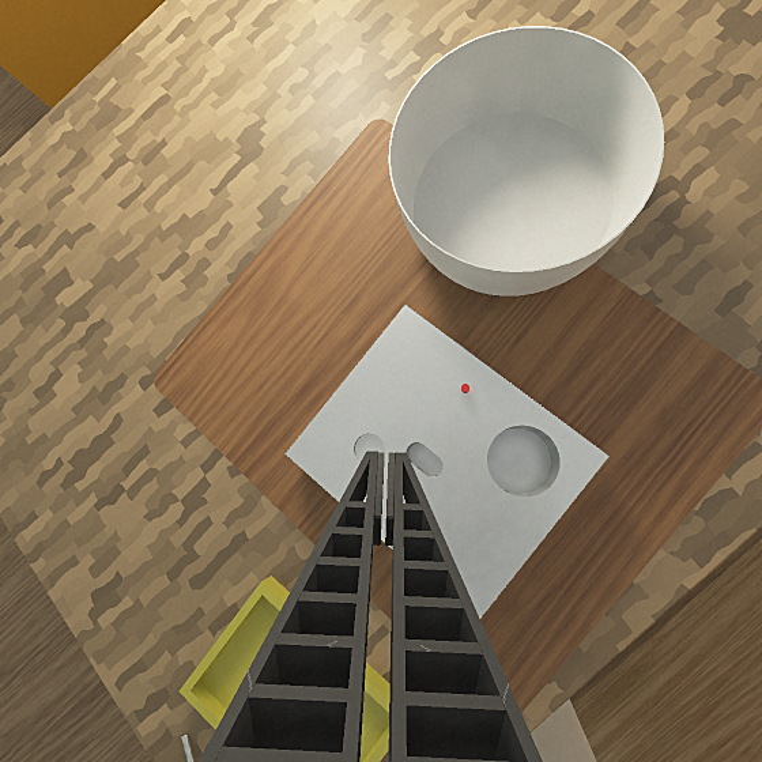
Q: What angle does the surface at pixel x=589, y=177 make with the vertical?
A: 90 deg
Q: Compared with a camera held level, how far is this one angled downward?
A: 77 deg
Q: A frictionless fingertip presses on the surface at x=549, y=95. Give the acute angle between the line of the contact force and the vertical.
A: 79 deg
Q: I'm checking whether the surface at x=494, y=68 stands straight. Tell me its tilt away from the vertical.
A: 4 deg
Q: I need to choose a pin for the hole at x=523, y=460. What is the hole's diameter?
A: 2 inches
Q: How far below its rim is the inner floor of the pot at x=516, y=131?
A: 3 inches
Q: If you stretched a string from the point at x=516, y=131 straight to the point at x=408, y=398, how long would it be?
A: 11 inches
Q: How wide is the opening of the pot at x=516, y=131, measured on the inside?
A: 8 inches
